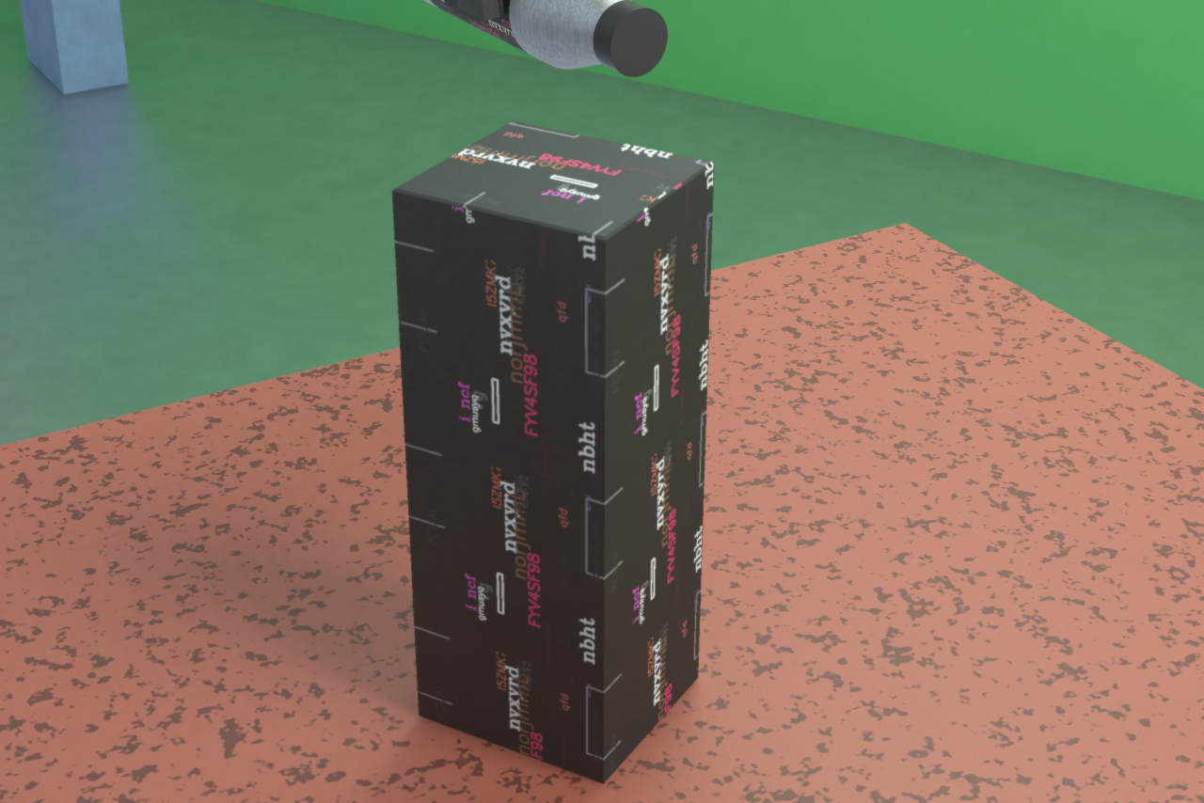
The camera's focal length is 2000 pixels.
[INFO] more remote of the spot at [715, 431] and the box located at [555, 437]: The spot at [715, 431]
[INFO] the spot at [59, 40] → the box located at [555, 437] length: 118.3 inches
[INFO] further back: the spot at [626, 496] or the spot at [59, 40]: The spot at [59, 40]
